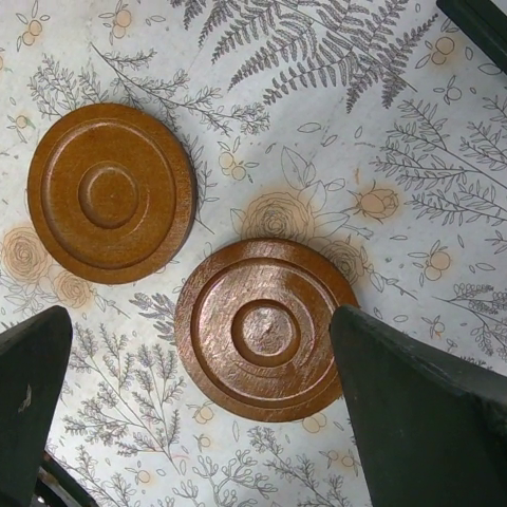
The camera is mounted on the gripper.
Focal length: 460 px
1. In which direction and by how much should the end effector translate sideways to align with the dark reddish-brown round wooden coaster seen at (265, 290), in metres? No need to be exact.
0.04 m to the right
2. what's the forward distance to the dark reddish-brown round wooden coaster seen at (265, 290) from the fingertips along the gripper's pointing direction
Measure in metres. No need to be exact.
0.07 m
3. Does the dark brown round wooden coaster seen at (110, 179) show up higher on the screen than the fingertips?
yes
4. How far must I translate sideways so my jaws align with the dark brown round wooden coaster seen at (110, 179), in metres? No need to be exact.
0.06 m to the left
